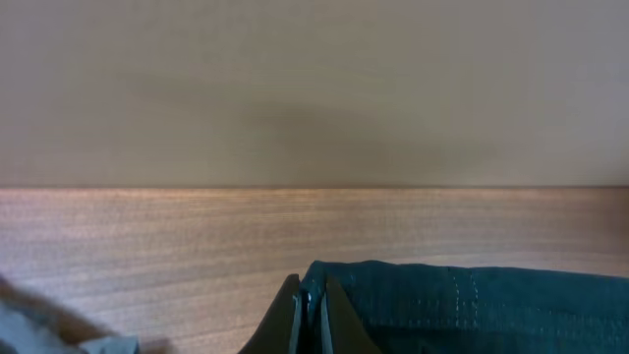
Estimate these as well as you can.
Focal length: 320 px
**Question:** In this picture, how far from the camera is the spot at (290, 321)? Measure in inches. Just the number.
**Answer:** 2.6

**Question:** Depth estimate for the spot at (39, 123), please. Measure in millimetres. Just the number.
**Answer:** 240

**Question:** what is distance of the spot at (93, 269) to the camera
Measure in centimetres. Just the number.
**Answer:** 27.5

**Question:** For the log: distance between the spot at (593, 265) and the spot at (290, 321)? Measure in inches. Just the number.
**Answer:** 21.3

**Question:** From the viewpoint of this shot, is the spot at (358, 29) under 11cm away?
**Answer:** Nope.

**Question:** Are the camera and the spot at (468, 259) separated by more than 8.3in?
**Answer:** Yep.

